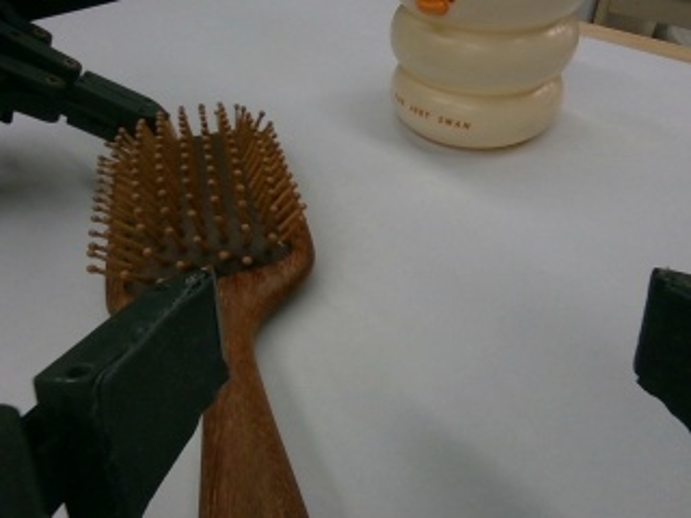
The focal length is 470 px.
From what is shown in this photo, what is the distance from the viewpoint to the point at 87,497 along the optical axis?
65mm

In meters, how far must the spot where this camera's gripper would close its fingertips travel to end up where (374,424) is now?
0.066

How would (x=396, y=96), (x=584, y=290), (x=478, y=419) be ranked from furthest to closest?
(x=396, y=96) > (x=584, y=290) > (x=478, y=419)

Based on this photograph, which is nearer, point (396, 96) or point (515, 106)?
point (515, 106)

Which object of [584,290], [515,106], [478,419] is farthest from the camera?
[515,106]

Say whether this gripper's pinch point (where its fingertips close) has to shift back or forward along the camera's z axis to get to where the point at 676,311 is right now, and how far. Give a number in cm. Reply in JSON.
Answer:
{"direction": "back", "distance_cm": 3.2}

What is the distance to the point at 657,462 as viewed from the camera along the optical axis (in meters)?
0.136

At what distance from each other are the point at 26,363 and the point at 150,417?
0.144m

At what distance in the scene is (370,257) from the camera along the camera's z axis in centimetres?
21.0

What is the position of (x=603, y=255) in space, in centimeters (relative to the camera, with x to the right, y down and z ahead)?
(11.5, -0.1, 19.9)

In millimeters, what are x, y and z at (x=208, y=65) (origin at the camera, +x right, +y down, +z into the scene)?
(-104, -148, 369)

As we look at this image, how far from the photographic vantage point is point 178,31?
1.403 ft

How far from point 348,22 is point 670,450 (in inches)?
16.05

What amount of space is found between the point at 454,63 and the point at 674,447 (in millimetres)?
187

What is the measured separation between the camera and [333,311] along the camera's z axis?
18.9cm

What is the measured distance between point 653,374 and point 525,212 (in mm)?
147

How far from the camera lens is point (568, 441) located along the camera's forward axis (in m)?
0.144

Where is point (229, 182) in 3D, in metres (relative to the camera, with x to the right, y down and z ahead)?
(-0.052, -0.035, 0.221)

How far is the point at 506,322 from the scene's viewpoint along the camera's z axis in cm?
17.8

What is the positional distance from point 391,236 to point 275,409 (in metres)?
0.095

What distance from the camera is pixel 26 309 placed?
20.4 cm

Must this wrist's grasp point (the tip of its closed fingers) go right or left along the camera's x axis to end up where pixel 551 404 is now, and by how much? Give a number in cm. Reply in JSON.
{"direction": "right", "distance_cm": 5.1}

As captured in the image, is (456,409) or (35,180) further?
(35,180)

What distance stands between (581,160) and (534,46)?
0.070 m

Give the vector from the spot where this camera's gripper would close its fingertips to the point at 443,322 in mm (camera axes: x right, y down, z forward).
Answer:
(20, 18, 70)

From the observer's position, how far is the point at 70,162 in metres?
0.282

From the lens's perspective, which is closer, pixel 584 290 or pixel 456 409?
pixel 456 409
